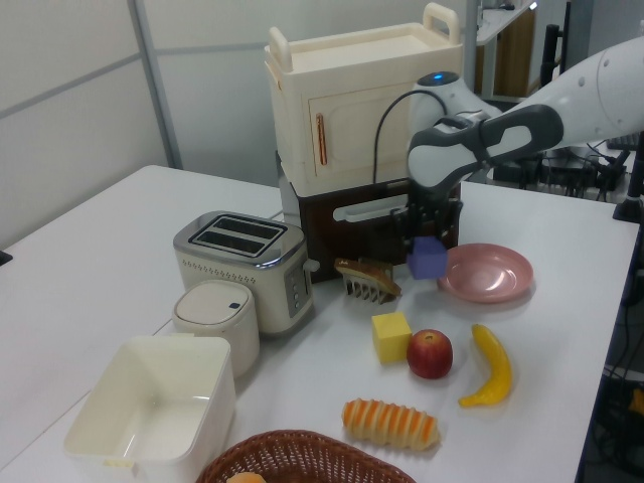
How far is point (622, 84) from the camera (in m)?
0.71
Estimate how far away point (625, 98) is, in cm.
70.8
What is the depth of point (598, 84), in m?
0.73
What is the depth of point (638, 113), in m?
0.71
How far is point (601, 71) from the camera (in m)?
0.73
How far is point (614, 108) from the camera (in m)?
0.72
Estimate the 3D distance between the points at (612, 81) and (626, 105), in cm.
3.3
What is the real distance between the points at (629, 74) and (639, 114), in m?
0.05
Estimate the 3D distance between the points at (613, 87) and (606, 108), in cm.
2.6
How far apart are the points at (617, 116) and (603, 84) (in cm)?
4.2
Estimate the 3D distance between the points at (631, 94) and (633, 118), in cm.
3.2
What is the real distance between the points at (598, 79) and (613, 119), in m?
0.05
